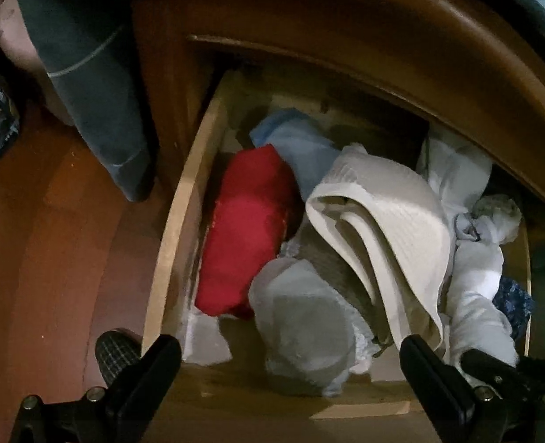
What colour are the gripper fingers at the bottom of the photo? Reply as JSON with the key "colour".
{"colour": "black"}
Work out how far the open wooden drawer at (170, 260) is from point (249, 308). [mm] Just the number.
68
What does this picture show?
It shows an open wooden drawer holding several rolled or folded pieces of soft fabric, seen from above with black gripper fingers at the bottom edge.
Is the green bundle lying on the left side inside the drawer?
The bundle on the left side inside the drawer is red, not green.
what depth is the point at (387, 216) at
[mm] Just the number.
142
